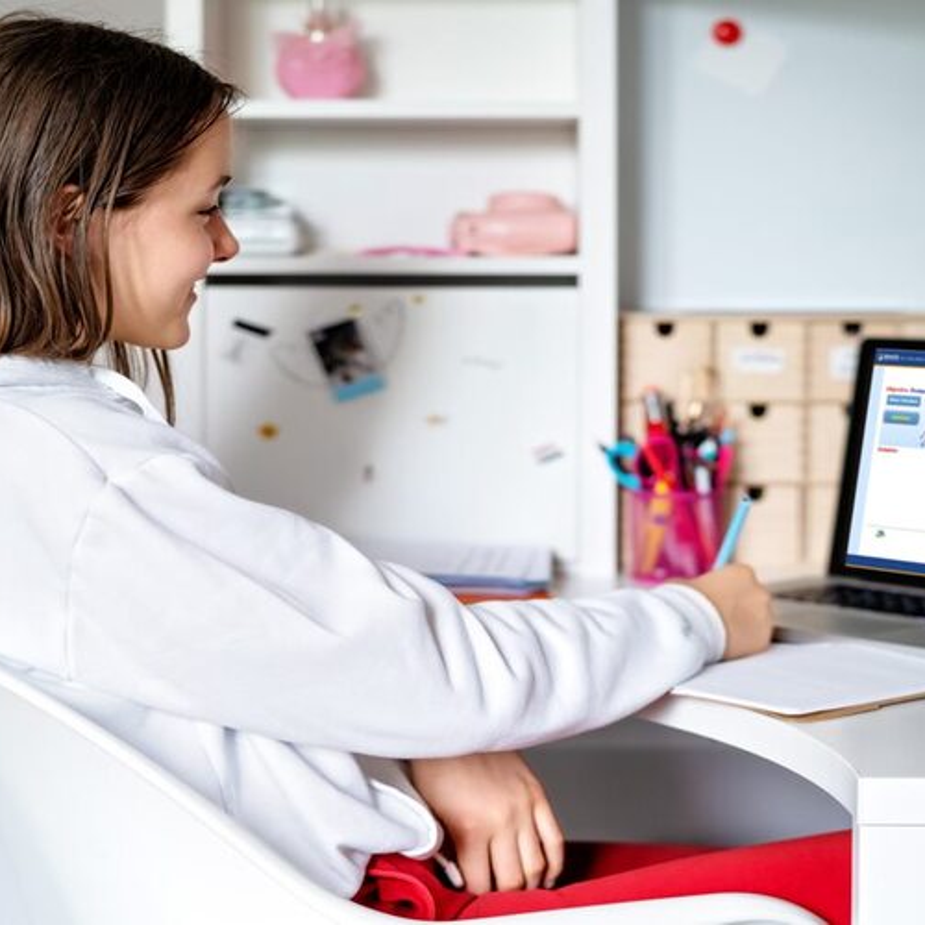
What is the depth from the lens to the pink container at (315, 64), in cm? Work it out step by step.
Opposite edges: (273, 66), (367, 66)
True size across the view ≈ 11.2 cm
Size in the image = 367 - 273 = 94 px
Focal length ≈ 1670 px
Distance from the camera = focal length * true size / size in the image = 1670 * 11.2 / 94 = 199.0 cm
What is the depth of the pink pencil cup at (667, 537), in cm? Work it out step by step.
Opposite edges: (624, 528), (723, 528)
True size across the view ≈ 11.2 cm
Size in the image = 723 - 624 = 99 px
Distance from the camera = focal length * true size / size in the image = 1670 * 11.2 / 99 = 188.9 cm
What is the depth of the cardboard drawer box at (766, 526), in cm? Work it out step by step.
Opposite edges: (774, 484), (774, 569)
True size across the view ≈ 10.3 cm
Size in the image = 569 - 484 = 85 px
Distance from the camera = focal length * true size / size in the image = 1670 * 10.3 / 85 = 202.4 cm
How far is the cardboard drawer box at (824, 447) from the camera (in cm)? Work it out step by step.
Opposite edges: (826, 402), (826, 483)
True size across the view ≈ 9.8 cm
Size in the image = 483 - 402 = 81 px
Distance from the camera = focal length * true size / size in the image = 1670 * 9.8 / 81 = 202.0 cm
